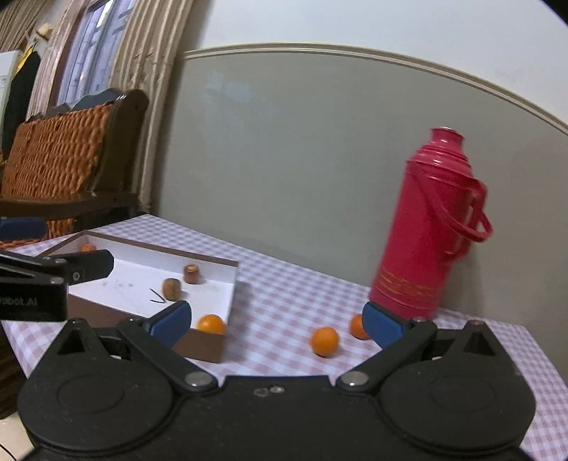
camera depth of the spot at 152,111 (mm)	700
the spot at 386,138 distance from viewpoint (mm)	537
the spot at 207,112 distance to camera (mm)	693
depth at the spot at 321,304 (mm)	467
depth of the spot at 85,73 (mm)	1034
